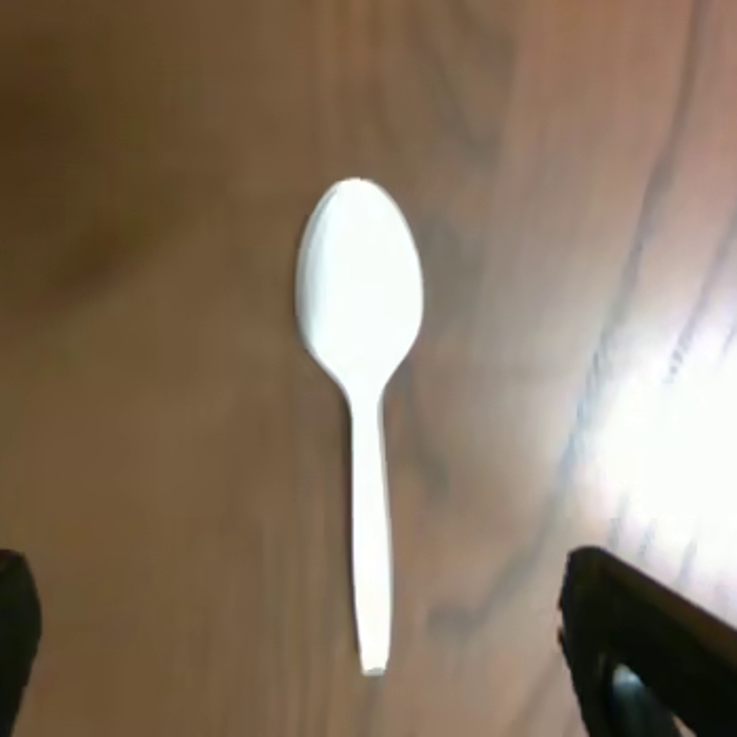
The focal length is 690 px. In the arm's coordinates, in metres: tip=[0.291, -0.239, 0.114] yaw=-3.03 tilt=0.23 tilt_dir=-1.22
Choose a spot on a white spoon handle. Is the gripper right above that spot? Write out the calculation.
White spoon handle: at (365, 409)
Going straight down, the gripper lands at: (311, 383)
Offset right in the picture ~ 0.017 m
Offset up in the picture ~ -0.008 m
Picture right, in the arm's axes = (cos(yaw), sin(yaw)) = (cos(-3.03), sin(-3.03)) = (-0.994, -0.111)
Picture up, in the arm's axes = (-sin(yaw), cos(yaw)) = (0.111, -0.994)
Move = offset right * picture right + offset up * picture up = 0.017 * (-0.994, -0.111) + (-0.008) * (0.111, -0.994) = (-0.018, 0.006) m
New position = tip + move = (0.291, -0.239) + (-0.018, 0.006) = (0.273, -0.233) m
Distance to move = sqrt((-0.018)**2 + 0.006**2) = 0.019 m
Lined up (within 0.02 m)? 0.019 < 0.02, so yes
